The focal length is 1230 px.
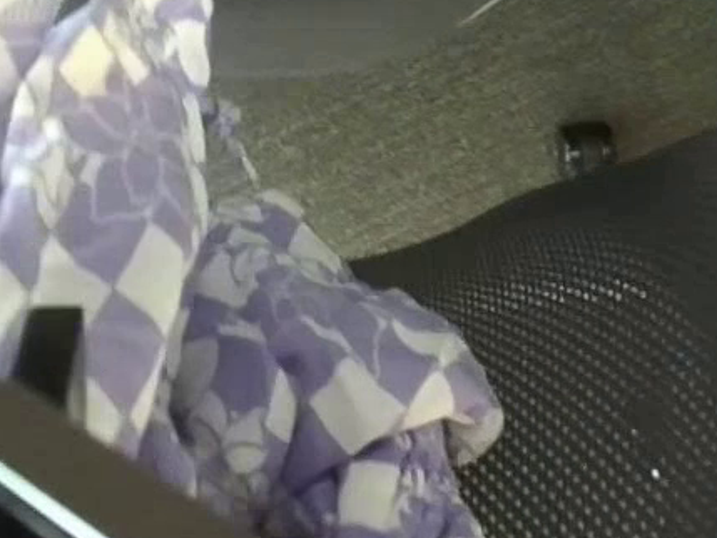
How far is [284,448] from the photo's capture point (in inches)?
9.68

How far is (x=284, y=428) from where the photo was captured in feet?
0.807

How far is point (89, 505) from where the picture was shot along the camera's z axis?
10.0 centimetres

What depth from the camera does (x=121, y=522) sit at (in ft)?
0.316

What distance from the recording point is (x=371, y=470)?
9.48 inches
